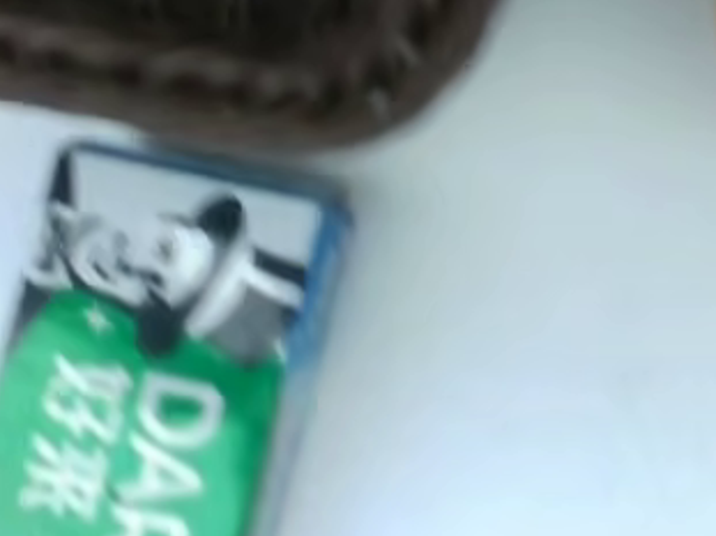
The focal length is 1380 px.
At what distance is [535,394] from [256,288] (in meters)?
0.075

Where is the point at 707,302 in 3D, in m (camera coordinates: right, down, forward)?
(0.080, 0.008, 0.312)

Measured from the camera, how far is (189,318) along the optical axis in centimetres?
27.9

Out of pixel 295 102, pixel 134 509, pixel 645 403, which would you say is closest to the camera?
pixel 295 102

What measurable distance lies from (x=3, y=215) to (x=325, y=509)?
99 mm

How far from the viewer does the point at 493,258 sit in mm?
315

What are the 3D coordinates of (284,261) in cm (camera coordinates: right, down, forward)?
(-1.5, -0.1, 27.6)

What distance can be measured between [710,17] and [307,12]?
0.092 metres

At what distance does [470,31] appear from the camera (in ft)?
0.715

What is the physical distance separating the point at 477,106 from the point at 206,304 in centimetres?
8.1

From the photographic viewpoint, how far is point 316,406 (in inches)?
12.52

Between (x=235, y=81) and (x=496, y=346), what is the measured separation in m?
0.117

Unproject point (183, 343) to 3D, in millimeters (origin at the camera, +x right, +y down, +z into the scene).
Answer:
(-35, 15, 280)

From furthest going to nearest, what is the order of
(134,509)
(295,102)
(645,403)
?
(645,403) → (134,509) → (295,102)

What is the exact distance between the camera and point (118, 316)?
281mm

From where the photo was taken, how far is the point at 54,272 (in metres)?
0.282

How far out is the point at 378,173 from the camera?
0.317m

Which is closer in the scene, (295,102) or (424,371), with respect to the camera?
(295,102)

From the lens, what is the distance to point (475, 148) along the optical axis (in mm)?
316

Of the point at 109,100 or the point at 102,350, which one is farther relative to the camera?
the point at 102,350

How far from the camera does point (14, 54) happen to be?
0.732ft

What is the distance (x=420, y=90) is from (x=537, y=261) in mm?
106

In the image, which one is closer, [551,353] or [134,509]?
[134,509]
